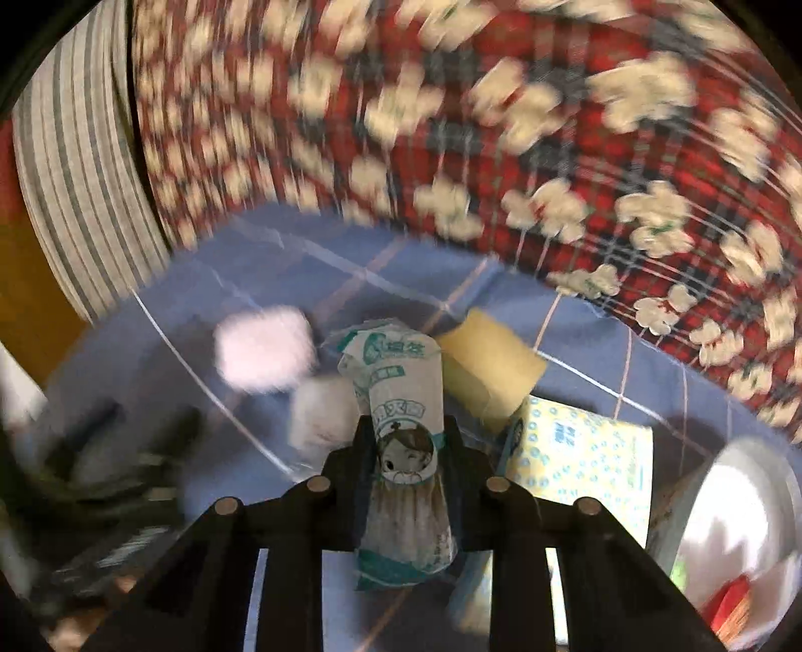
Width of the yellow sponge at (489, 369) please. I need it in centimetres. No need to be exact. 6 cm.
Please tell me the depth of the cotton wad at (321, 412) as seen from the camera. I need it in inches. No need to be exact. 7 in.
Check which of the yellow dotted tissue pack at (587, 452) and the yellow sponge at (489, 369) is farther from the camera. The yellow sponge.
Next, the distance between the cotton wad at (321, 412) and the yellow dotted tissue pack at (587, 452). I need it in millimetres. 154 mm.
